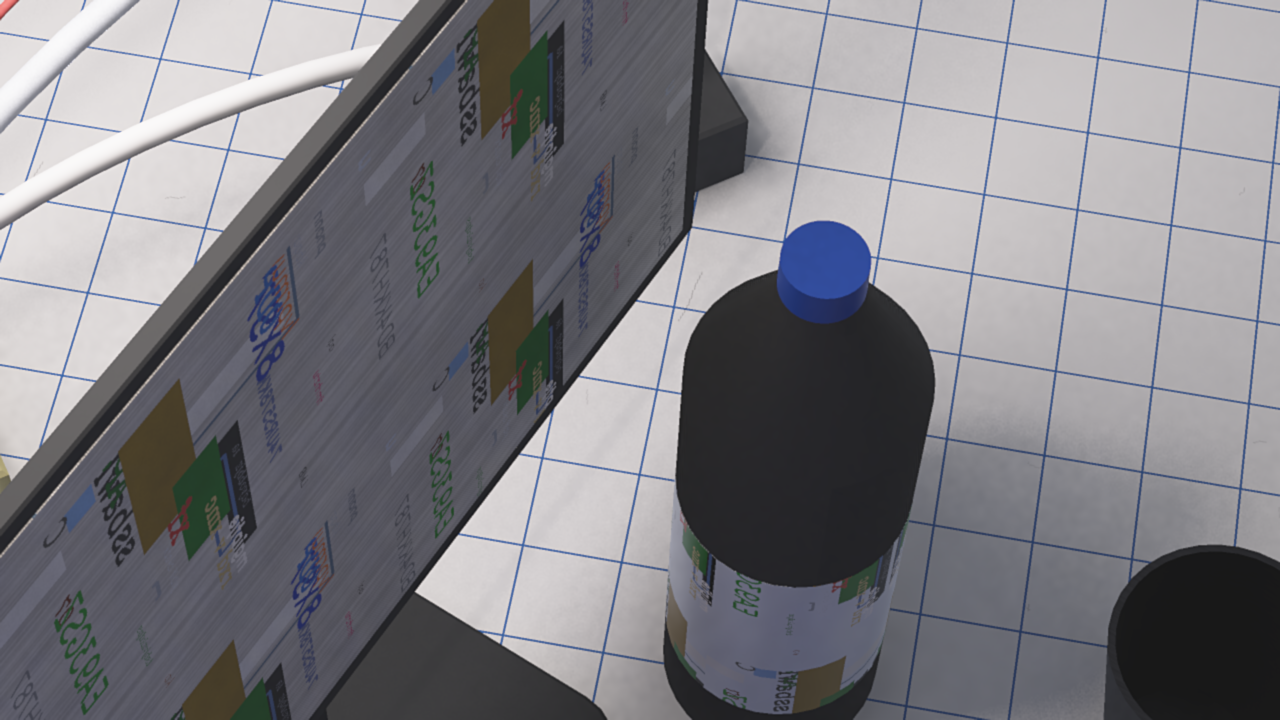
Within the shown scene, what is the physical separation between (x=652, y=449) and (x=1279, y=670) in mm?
279

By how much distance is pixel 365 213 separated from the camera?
970 mm

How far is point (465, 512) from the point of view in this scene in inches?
48.05

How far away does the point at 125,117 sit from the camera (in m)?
1.443

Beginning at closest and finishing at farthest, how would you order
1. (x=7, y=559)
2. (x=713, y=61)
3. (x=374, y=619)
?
(x=7, y=559), (x=374, y=619), (x=713, y=61)

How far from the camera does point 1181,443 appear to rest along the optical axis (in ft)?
4.506

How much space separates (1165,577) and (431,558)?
11.10 inches

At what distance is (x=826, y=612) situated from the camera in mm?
1187

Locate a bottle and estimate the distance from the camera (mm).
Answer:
(793, 486), 1097 mm

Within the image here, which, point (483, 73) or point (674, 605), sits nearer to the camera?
point (483, 73)

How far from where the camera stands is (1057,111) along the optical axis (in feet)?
4.777

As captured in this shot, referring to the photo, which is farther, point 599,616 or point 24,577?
point 599,616

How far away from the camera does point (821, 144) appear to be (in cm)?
144.4

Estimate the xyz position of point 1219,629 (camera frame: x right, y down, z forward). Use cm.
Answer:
(22.9, 10.7, 127.3)

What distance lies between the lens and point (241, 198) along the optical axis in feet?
4.669

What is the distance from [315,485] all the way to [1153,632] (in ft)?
1.255

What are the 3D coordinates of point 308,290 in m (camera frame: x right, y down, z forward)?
(-0.099, -0.021, 0.960)
